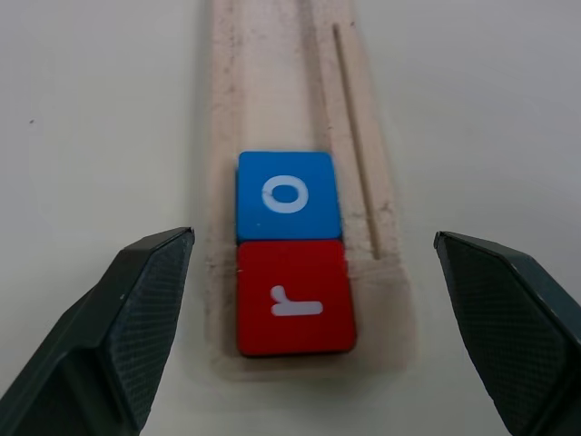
the tray at column 281, row 73 camera depth - 14.4cm
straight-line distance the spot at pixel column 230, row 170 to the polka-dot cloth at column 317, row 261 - Not in this picture
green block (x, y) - Not in this picture
the spot at pixel column 310, row 106-the spot at pixel column 460, row 242 closer to camera - The spot at pixel column 460, row 242
the spot at pixel column 341, row 273 depth value - 10.3cm
